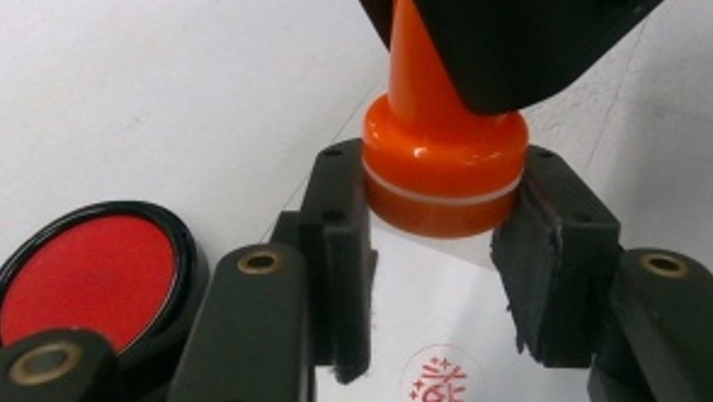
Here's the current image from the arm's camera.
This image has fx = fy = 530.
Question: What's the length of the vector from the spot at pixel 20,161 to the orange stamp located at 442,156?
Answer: 21.4 cm

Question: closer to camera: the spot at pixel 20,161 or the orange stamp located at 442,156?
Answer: the orange stamp located at 442,156

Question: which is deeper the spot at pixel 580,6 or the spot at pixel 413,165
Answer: the spot at pixel 413,165

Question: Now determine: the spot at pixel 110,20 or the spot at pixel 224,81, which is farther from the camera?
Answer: the spot at pixel 110,20

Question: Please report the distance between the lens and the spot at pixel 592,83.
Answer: 20.7 cm

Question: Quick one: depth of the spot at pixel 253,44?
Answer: 25.7 cm

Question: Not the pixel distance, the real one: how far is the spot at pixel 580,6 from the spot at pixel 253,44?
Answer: 21.3 cm

